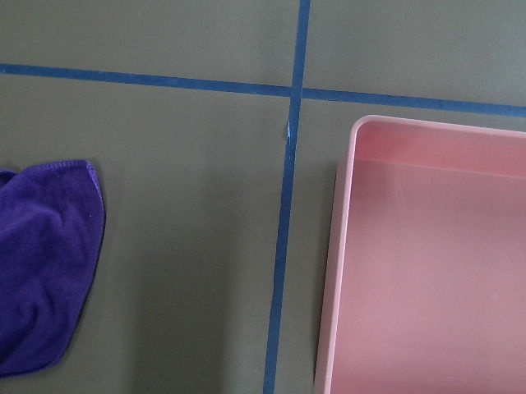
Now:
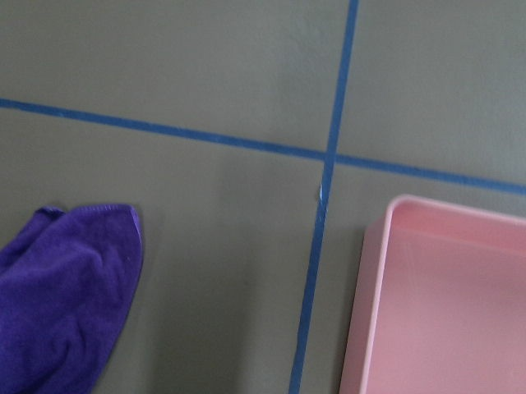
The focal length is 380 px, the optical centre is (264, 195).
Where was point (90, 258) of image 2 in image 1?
[48, 218]
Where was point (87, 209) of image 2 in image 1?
[41, 167]
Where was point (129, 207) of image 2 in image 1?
[84, 162]
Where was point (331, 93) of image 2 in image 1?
[293, 21]
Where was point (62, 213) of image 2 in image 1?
[14, 174]
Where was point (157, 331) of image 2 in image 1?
[128, 287]
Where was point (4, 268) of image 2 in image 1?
out of view
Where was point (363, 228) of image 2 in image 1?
[336, 163]
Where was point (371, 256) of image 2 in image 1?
[340, 186]
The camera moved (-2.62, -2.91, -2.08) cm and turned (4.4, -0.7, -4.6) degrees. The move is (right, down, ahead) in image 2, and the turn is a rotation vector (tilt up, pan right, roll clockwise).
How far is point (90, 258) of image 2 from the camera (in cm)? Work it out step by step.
In image 1: (48, 218)
Lens distortion: small
Corrected for the turn = (48, 218) rotated by (-4.4, 0.7, 4.6) degrees = (51, 230)
Disparity in x = 51 - 90 = -39 px
Pixels from centre = 51 - 264 = -213 px
Depth = (focal length * move right - pixels from centre * move ahead) / disparity = (380 * (-2.62) - (-213) * (-2.08)) / (-39) = (-995.6 - 443.04) / (-39) = -1438.64 / (-39) = 36.9 cm
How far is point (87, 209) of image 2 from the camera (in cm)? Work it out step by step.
In image 1: (41, 167)
Lens distortion: small
Corrected for the turn = (41, 167) rotated by (-4.4, 0.7, 4.6) degrees = (50, 179)
Disparity in x = 50 - 87 = -37 px
Pixels from centre = 50 - 264 = -214 px
Depth = (focal length * move right - pixels from centre * move ahead) / disparity = (380 * (-2.62) - (-214) * (-2.08)) / (-37) = (-995.6 - 445.12) / (-37) = -1440.72 / (-37) = 38.9 cm
